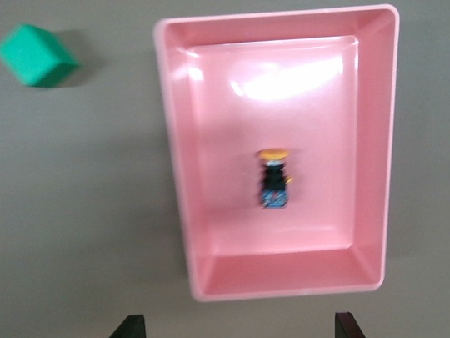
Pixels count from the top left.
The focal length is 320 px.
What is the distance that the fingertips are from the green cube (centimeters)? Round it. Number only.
40
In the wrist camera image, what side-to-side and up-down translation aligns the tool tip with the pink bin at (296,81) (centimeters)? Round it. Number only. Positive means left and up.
(-6, 19)
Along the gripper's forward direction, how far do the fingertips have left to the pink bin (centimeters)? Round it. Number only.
28
